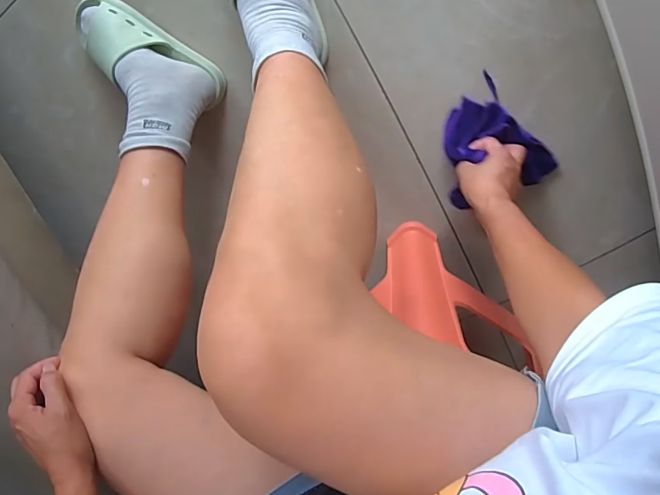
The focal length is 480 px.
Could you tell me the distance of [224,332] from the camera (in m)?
0.241

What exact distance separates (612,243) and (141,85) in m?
0.707

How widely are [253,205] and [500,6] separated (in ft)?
1.456

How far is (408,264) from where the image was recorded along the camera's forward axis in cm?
63.6

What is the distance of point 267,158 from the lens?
312mm

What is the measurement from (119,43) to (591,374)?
58.4cm

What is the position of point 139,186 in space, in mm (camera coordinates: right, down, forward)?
(-204, -62, 484)

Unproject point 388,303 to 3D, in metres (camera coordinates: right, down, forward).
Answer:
(0.075, 0.073, 0.611)

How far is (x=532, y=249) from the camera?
1.400ft

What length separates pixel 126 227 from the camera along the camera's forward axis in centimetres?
46.6

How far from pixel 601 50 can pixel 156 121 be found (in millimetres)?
575

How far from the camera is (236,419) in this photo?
24.5 centimetres

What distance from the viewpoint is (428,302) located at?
0.587 meters

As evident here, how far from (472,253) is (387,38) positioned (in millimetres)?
332

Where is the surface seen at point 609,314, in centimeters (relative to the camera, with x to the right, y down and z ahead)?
(20.9, 5.6, 31.8)

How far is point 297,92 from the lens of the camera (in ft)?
1.202

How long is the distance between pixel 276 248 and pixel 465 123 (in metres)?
0.414

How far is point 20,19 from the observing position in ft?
1.846
